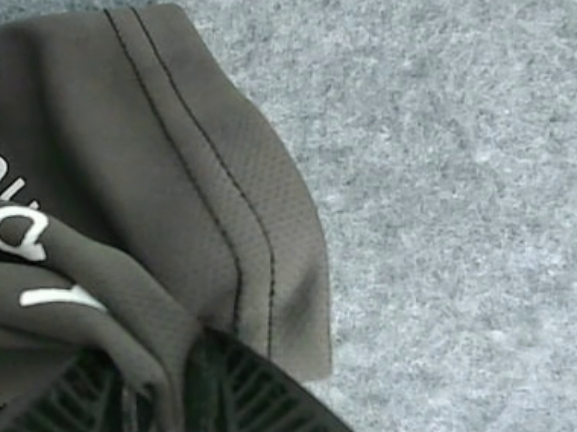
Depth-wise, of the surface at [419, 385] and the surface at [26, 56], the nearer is the surface at [26, 56].
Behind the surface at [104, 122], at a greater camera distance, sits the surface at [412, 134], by 43 millimeters.
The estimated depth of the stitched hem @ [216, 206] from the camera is 139 millimeters.
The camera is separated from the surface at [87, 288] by 127 millimeters.
